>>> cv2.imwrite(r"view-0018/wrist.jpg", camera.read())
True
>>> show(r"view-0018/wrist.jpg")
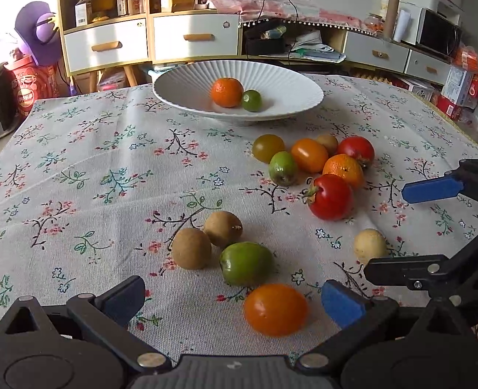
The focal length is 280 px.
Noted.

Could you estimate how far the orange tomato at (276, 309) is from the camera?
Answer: Around 13 centimetres
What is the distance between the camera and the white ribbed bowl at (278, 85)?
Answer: Around 37 centimetres
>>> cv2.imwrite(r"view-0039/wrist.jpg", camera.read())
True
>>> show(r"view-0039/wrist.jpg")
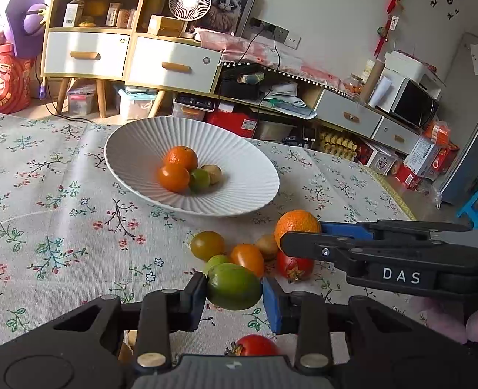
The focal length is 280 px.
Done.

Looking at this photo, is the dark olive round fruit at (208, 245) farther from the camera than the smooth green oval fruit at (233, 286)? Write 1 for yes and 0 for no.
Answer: 1
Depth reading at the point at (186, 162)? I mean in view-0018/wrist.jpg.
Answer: Around 26 centimetres
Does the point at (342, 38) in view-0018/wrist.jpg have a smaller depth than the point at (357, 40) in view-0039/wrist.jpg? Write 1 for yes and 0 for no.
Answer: 1
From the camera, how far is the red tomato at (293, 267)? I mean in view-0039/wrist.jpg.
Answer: Around 25 centimetres
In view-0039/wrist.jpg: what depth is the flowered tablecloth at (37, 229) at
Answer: Around 21 centimetres
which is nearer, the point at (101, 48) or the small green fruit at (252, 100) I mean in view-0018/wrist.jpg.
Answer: The small green fruit at (252, 100)
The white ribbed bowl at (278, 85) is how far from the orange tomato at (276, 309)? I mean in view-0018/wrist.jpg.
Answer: Around 32 centimetres
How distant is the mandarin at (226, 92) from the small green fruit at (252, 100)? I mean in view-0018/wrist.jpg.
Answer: Around 3 centimetres
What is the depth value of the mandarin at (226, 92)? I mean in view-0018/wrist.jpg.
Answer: Around 32 centimetres
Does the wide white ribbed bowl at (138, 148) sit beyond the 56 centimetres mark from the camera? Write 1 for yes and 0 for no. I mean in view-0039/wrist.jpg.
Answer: 0
